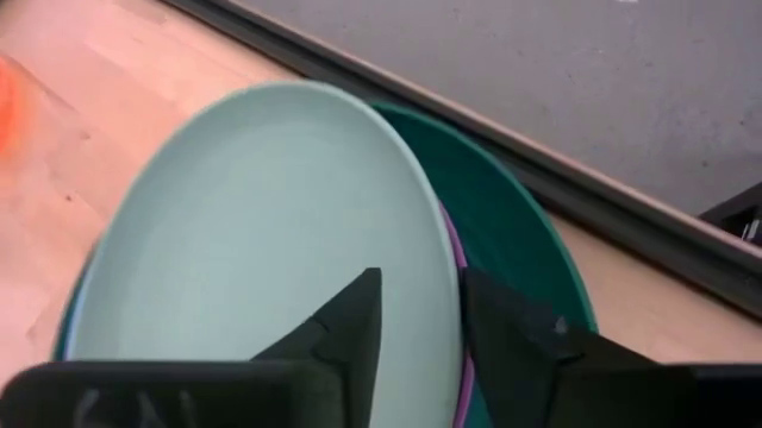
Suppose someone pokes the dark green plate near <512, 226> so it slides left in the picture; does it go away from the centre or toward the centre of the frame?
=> Toward the centre.
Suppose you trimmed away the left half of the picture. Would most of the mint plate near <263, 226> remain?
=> No.
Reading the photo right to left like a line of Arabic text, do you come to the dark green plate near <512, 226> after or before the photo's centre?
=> Before.
